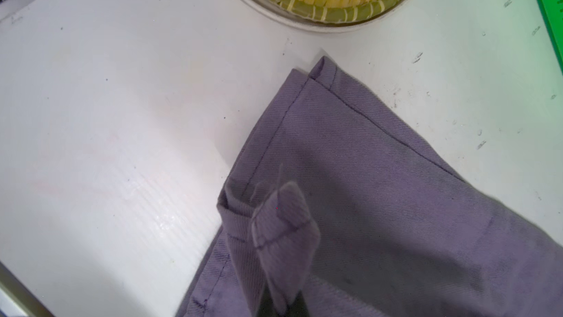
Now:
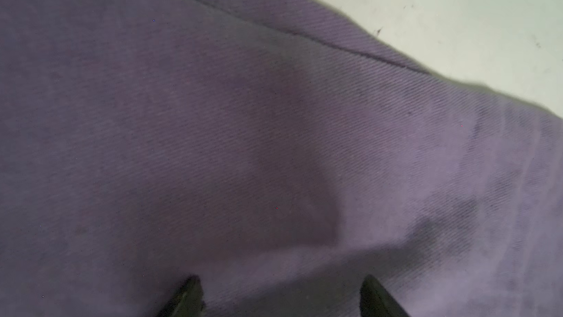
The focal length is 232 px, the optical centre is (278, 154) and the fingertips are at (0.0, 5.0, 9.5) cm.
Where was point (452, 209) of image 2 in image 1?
[468, 265]
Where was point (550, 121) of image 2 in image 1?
[543, 238]
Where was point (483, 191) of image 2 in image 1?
[489, 263]
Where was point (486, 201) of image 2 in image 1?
[489, 270]
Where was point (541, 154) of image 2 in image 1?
[535, 257]
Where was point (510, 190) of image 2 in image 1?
[508, 269]
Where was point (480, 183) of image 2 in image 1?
[488, 257]
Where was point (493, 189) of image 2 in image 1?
[496, 264]
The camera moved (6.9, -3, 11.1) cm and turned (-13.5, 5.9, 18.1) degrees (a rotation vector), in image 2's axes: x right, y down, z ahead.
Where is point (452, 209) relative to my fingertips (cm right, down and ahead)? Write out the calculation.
In image 1: (468, 265)
Lens distortion: small, but non-square pixels can throw off triangulation
Estimated depth: about 12.1 cm
Right of the camera: about 9.1 cm
Down from the camera: about 2.7 cm
Offset = (right, down, depth) - fingertips = (9.1, 2.7, 12.1) - (0.0, 5.0, 9.5) = (9.1, -2.3, 2.6) cm
Would the fingertips close on that exact spot? no
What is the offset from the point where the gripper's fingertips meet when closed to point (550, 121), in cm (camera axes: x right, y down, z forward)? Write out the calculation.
In image 1: (543, 238)
Lens distortion: small
Corrected for the turn = (543, 238) rotated by (13.5, -5.9, -18.1) degrees = (494, 104)
Disparity in x = 494 - 550 = -56 px
Pixels from centre = 494 - 278 = 216 px
Depth = (focal length * move right - pixels from centre * move ahead) / disparity = (232 * 6.9 - 216 * 11.1) / (-56) = (1600.8 - 2397.6) / (-56) = -796.8 / (-56) = 14.2 cm
Right of the camera = (x - centre x) * depth / focal length = (550 - 278) * 14.2 / 232 = 16.6 cm
Down from the camera = (y - centre y) * depth / focal length = (121 - 154) * 14.2 / 232 = -2.0 cm
Offset = (right, down, depth) - fingertips = (16.6, -2.0, 14.2) - (0.0, 5.0, 9.5) = (16.6, -7.0, 4.7) cm
Would the fingertips close on that exact spot? no
